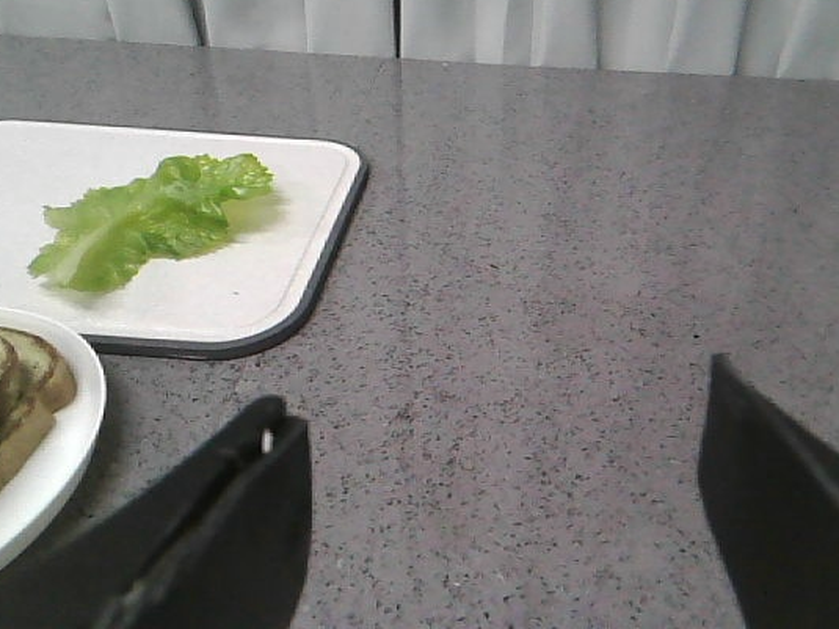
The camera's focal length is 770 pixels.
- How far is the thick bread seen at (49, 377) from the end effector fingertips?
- 12.2 inches
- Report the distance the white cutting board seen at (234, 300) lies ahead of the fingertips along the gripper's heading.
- 11.4 inches
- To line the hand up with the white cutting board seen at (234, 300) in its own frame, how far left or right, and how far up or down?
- 5.7 inches to the left / 4.4 inches down
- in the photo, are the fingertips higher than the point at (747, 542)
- yes
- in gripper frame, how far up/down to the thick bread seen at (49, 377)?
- 4.4 inches down
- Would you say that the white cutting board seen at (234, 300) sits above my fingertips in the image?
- yes
